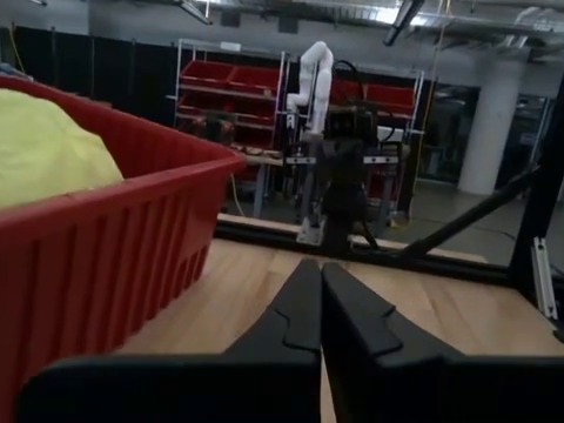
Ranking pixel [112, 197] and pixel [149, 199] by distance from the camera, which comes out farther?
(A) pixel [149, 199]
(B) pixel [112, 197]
A

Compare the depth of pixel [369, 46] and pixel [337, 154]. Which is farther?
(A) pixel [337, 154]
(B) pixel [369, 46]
B

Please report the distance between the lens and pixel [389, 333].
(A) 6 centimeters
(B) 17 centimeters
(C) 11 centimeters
A

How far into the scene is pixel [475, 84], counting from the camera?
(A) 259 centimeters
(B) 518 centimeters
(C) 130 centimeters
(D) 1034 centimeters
B

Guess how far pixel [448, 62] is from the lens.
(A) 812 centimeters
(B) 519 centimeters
B

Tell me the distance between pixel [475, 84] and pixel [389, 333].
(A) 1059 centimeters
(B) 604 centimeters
B

